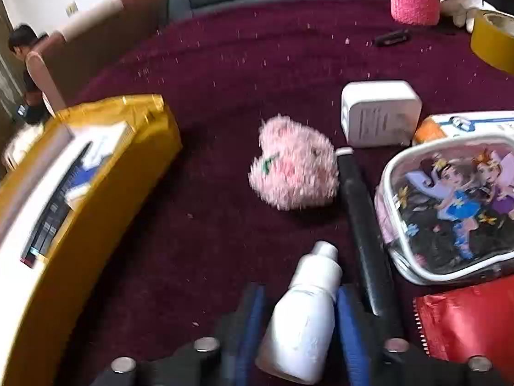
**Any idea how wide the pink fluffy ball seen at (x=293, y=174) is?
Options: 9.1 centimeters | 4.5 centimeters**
4.5 centimeters

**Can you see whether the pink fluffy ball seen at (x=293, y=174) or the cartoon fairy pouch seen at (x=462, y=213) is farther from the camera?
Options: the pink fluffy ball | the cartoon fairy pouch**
the pink fluffy ball

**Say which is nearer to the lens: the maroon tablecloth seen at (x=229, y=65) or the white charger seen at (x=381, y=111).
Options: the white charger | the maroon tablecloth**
the white charger

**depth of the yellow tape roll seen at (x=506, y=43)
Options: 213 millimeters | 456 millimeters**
213 millimeters

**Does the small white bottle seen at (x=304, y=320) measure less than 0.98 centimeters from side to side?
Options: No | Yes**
No

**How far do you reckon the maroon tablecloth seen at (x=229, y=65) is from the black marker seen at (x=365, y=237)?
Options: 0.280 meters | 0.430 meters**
0.280 meters

